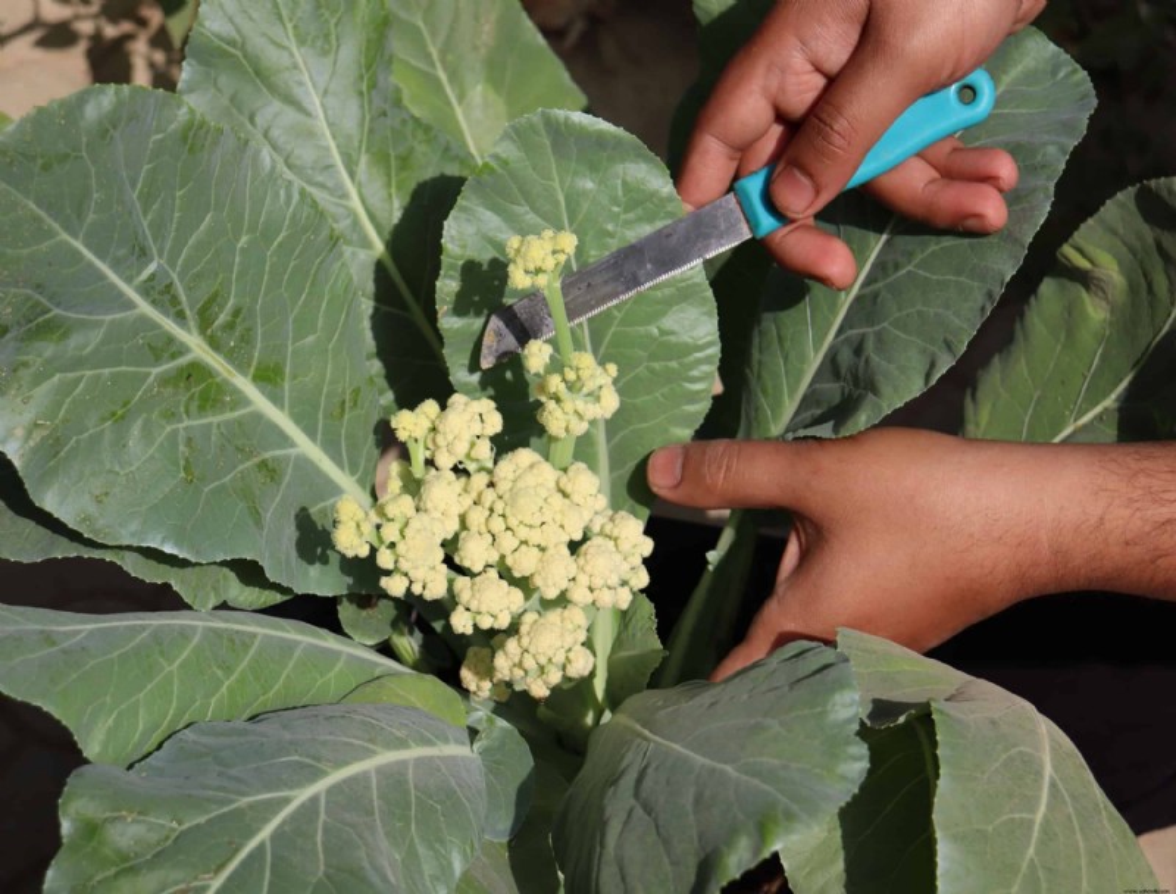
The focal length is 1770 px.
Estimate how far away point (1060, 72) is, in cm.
64.5
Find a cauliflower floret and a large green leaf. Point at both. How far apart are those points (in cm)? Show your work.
Cauliflower floret: pixel (544, 652), depth ≈ 54.5 cm
Large green leaf: pixel (912, 272), depth ≈ 63.8 cm
Difference across the image ≈ 18.2 cm
Depth difference = 63.8 - 54.5 = 9.3 cm
Total distance = √(difference across the image² + depth difference²) = √(18.2² + 9.3²) = 20.4 cm
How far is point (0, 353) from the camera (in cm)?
54.9
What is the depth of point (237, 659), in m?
0.57
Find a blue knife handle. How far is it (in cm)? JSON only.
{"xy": [890, 144], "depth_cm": 61.2}
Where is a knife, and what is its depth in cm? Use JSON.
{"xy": [723, 224], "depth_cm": 61.9}
